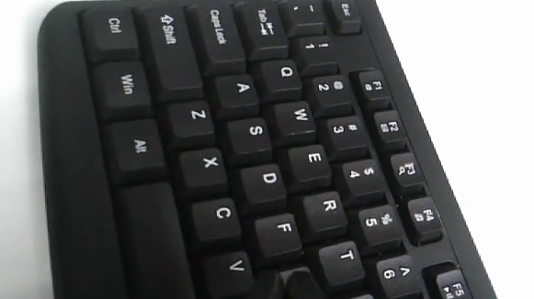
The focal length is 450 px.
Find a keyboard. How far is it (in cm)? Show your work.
Position in the image: (253, 138)
Endpoints: (48, 220), (462, 220)
Apparent size = 462 − 48 = 414 px
Actual size ≈ 14.8 cm
Depth = focal length × actual size ÷ apparent size = 450 × 14.8 ÷ 414 = 16.1 cm
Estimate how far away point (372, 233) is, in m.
0.16
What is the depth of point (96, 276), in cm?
13.9
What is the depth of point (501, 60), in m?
0.24
